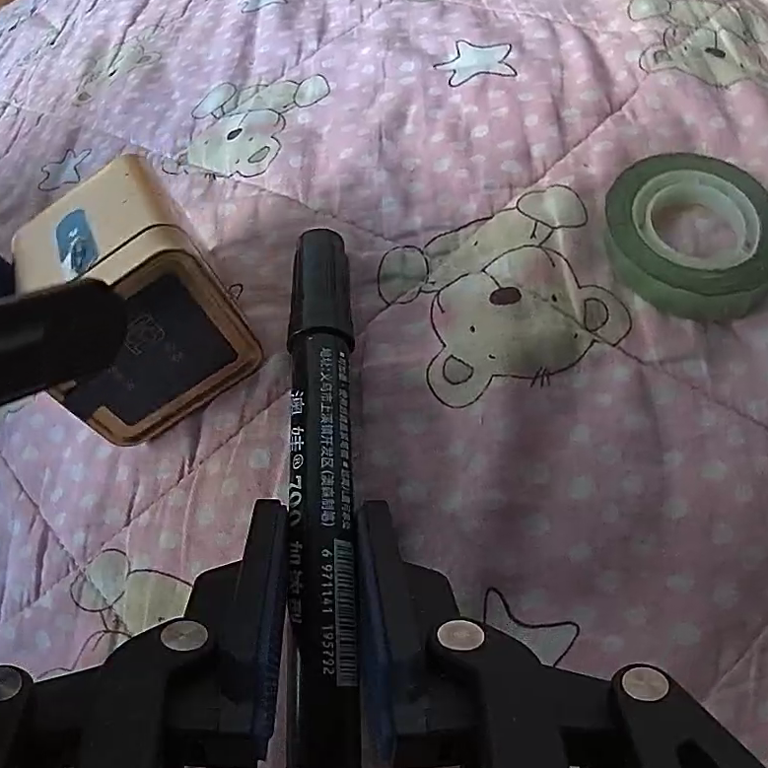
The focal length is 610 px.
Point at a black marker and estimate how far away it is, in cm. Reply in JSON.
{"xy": [319, 402], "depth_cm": 12.9}
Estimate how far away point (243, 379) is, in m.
0.156
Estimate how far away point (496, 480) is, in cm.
12.1
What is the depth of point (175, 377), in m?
0.145
